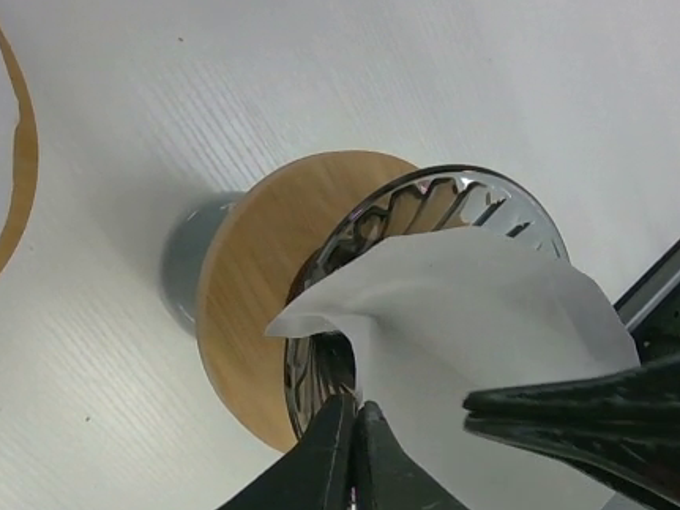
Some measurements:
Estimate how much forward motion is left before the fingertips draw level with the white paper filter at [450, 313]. 32 millimetres
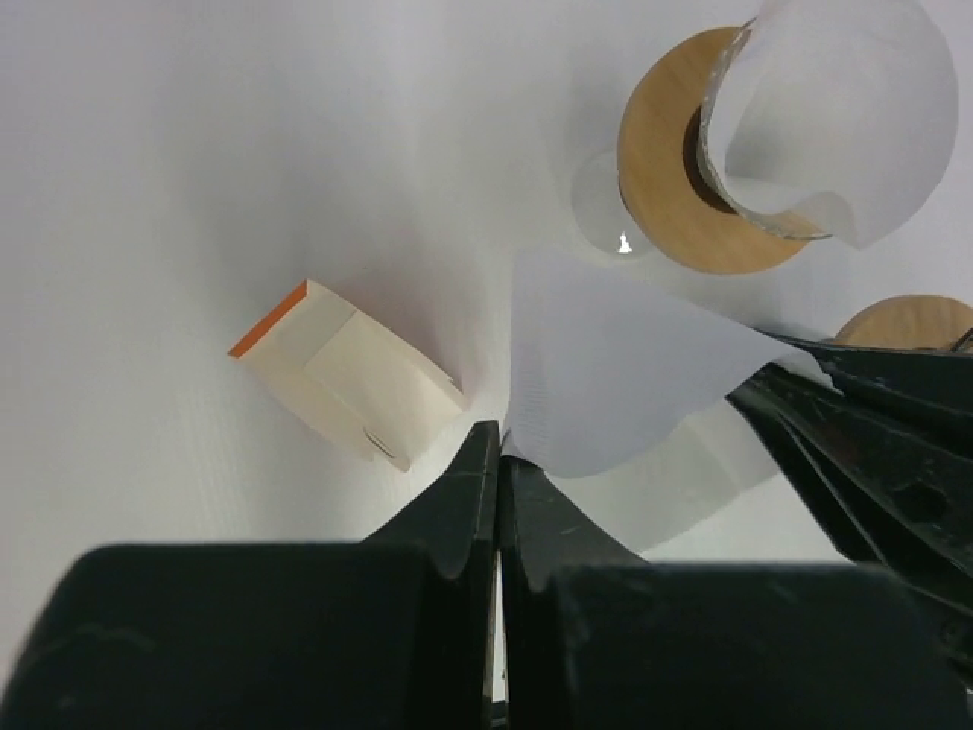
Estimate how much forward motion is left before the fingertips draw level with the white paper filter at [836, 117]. 173 millimetres
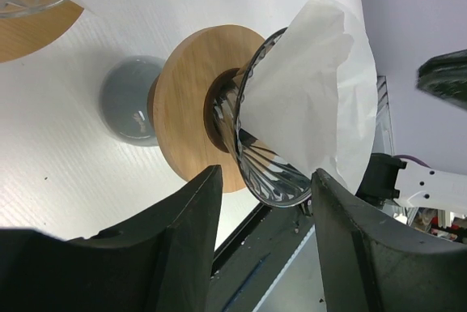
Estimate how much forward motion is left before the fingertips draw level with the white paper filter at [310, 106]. 22 millimetres
